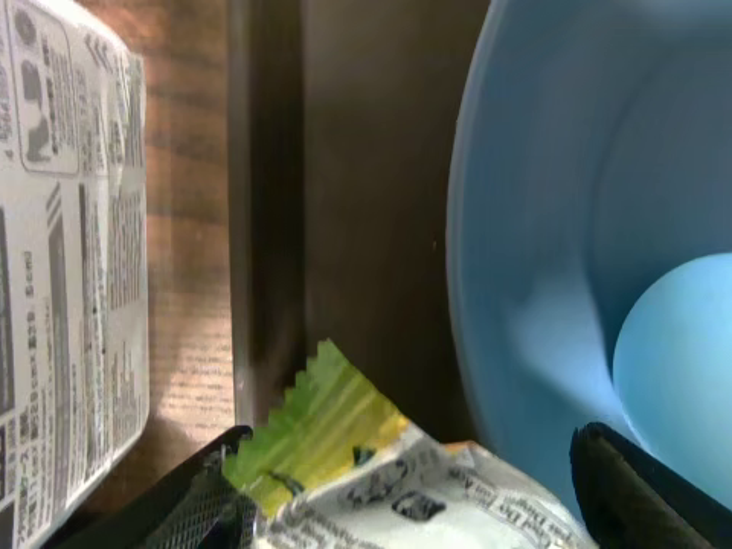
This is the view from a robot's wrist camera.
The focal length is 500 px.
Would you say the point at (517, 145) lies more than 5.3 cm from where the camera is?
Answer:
Yes.
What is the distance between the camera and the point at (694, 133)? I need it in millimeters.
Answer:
120 mm.
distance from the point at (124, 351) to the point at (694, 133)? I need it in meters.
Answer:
0.151 m.
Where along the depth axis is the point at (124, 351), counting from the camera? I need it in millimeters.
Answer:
120 mm.
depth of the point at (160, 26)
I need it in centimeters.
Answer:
12.6 cm.
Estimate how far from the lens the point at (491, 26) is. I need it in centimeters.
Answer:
11.5 cm.
